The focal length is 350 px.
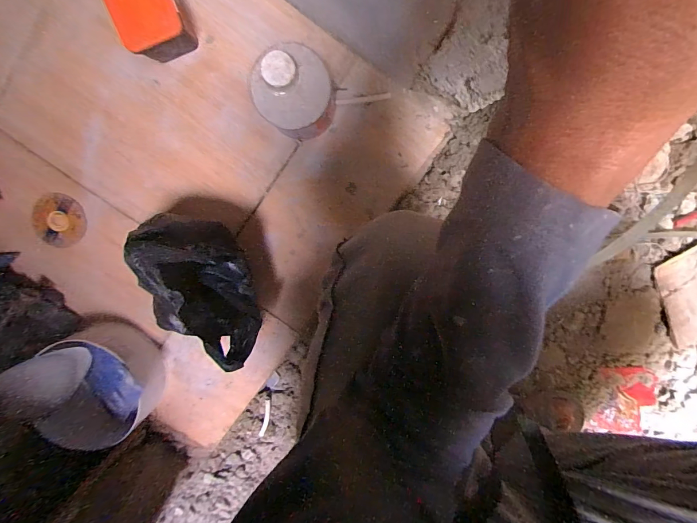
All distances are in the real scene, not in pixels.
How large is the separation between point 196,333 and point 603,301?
611mm

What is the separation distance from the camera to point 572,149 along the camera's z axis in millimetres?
98

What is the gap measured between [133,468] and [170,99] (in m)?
0.59

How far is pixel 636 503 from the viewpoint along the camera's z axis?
344mm

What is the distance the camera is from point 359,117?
1.666 ft

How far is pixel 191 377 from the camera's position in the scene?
610mm

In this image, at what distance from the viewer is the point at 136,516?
57.8cm

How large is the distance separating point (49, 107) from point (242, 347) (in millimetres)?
484

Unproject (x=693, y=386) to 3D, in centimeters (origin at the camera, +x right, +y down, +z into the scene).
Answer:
(59.0, 21.4, 59.1)

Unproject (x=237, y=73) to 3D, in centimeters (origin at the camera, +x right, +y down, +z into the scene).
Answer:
(-16.3, -27.6, 49.9)

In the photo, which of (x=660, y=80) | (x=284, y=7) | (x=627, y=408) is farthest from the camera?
(x=627, y=408)

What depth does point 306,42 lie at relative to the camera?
1.586 feet

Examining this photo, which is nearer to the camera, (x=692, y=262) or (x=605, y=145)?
(x=605, y=145)

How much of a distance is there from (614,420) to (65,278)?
972 mm

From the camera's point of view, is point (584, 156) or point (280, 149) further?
point (280, 149)

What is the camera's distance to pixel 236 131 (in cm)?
50.8

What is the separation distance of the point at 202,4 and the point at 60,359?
572 mm

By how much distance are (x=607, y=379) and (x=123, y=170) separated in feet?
2.84

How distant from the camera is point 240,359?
44.3cm

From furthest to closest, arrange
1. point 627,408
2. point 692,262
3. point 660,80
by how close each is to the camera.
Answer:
point 627,408 > point 692,262 > point 660,80

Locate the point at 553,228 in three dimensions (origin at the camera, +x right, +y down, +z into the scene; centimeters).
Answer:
(6.4, -1.0, 10.7)

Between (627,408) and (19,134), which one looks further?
(627,408)

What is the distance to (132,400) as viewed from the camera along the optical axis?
0.54m
